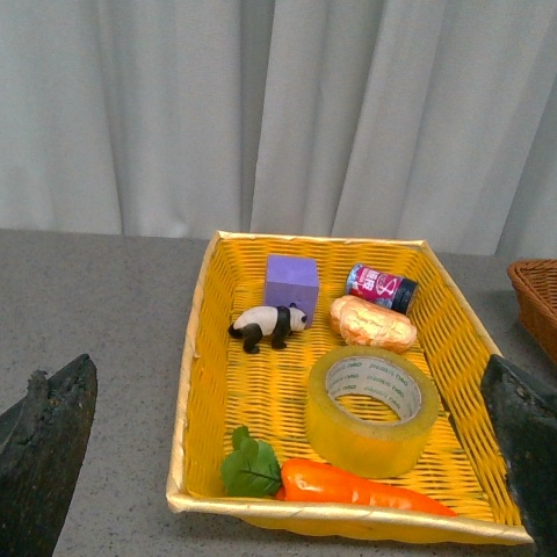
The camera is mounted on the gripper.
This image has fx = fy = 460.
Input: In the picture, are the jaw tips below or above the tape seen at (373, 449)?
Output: The jaw tips appear above the tape seen at (373, 449) in the picture.
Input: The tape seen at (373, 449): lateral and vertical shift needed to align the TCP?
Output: Needs 9.4 cm right and 23.0 cm down to point at the tape seen at (373, 449).
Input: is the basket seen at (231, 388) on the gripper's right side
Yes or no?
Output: No.
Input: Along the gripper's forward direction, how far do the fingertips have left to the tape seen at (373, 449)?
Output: About 17.3 cm along the axis.
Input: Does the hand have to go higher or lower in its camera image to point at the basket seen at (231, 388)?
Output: Looks like down.
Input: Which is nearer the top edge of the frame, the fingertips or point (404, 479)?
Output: The fingertips are nearer the top of the frame than point (404, 479).
